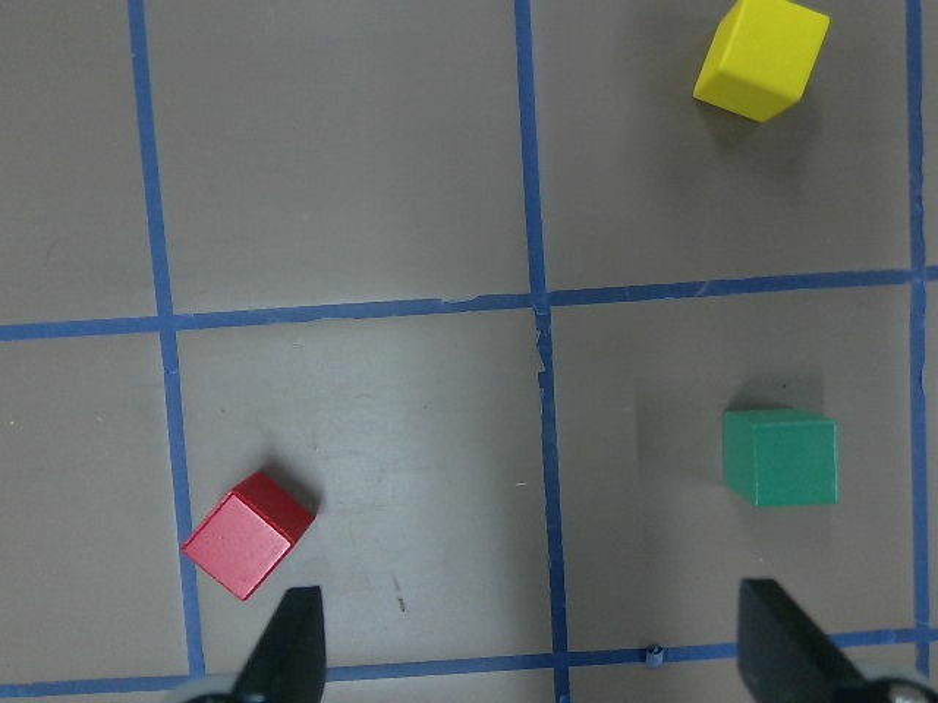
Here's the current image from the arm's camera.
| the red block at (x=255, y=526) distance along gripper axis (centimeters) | 23 |
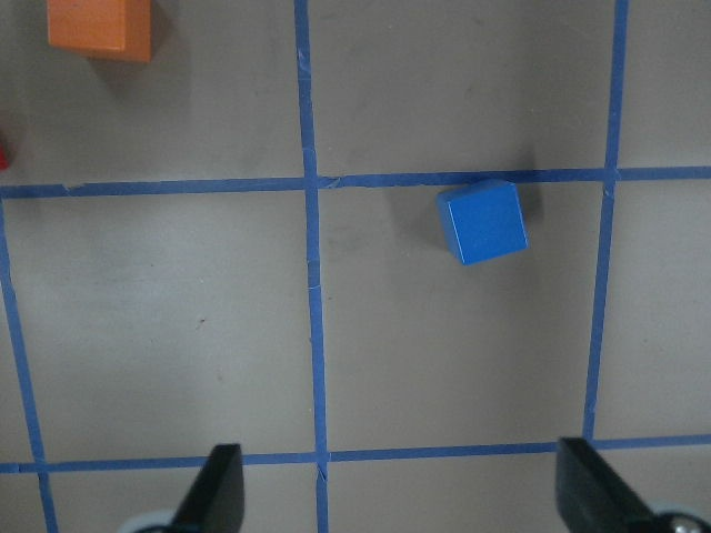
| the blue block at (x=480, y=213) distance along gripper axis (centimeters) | 21 |
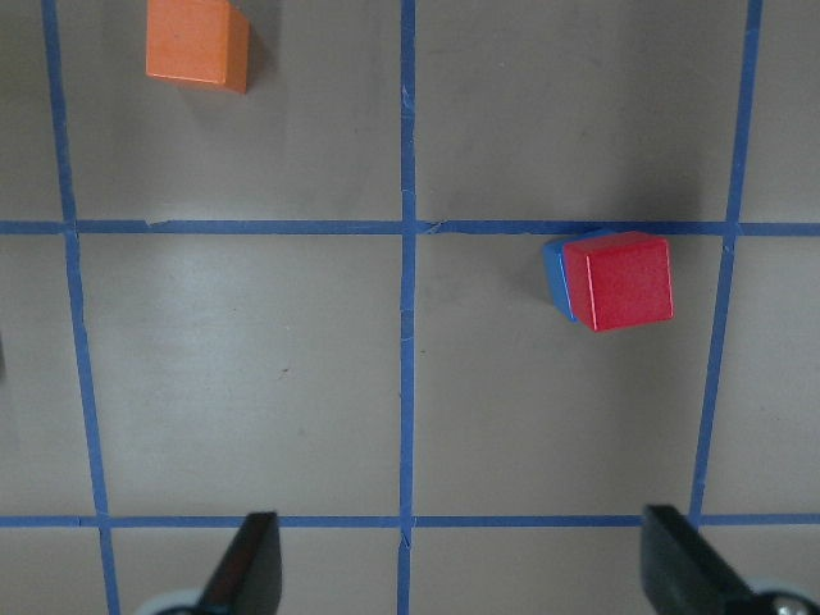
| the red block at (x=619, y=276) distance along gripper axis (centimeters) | 22 |
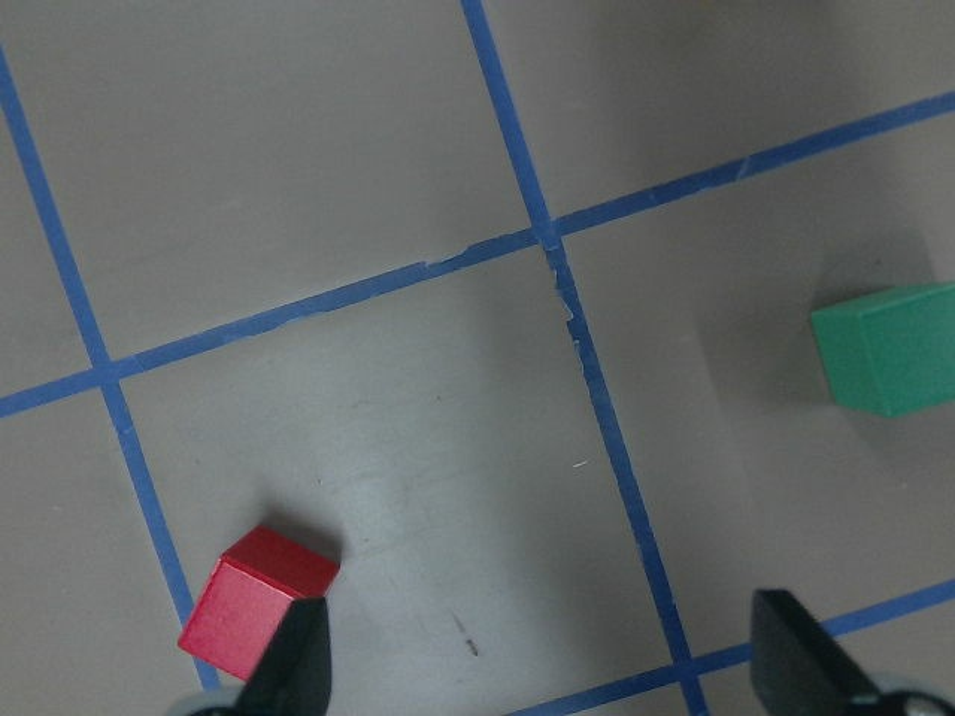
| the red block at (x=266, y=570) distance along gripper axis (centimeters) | 15 |
